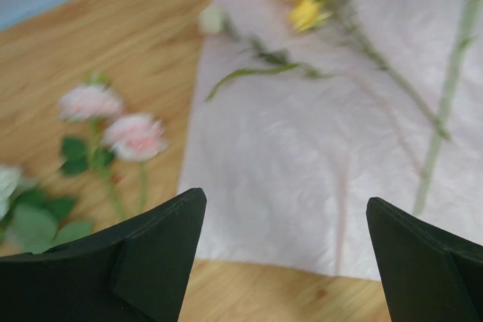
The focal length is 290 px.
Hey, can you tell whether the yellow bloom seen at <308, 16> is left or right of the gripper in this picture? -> Right
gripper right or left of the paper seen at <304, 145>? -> Left
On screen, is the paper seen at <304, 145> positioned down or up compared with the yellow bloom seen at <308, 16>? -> Down
